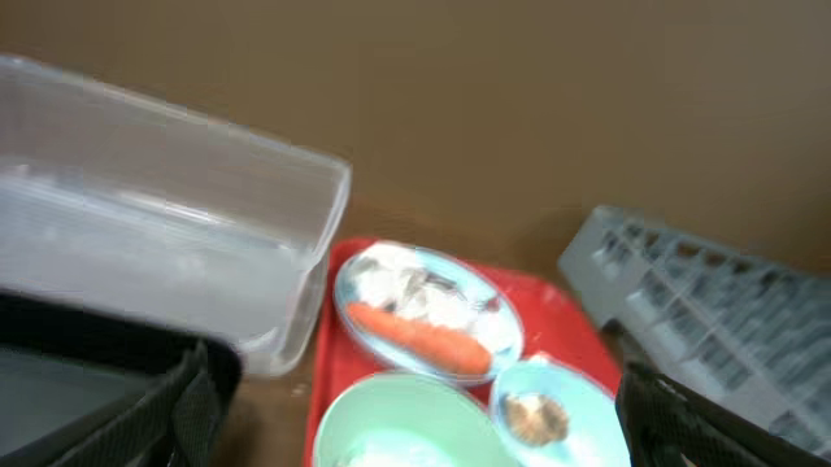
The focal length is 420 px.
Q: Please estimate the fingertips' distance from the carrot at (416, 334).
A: approximately 261 mm
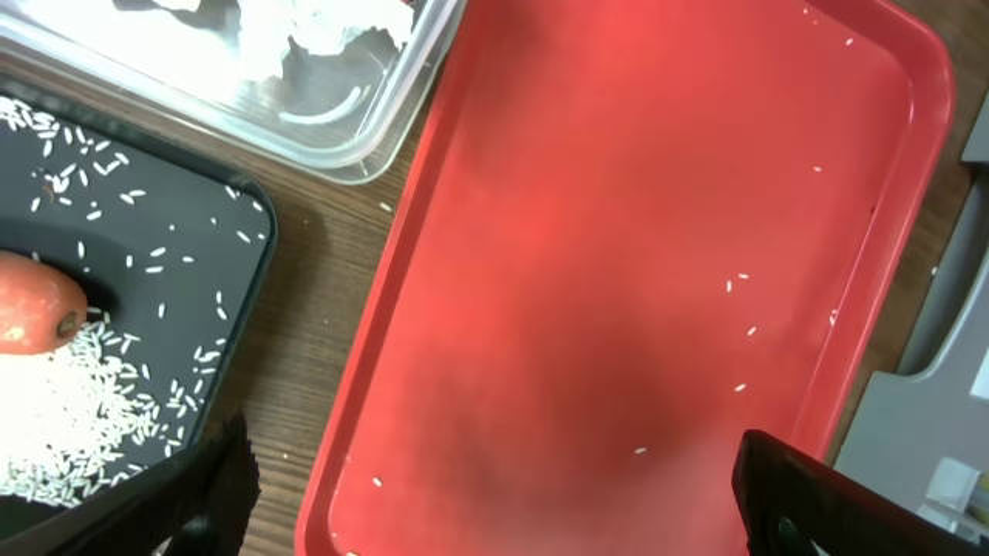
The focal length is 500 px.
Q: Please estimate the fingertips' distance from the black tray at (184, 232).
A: approximately 201 mm
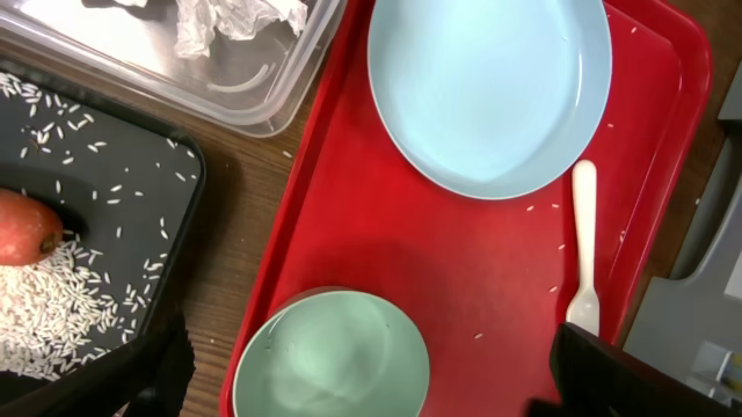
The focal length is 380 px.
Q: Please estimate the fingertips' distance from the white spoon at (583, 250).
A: approximately 274 mm
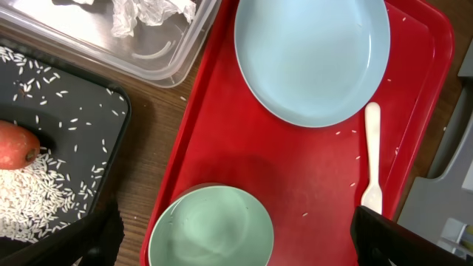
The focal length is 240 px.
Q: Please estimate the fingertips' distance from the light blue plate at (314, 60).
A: approximately 234 mm
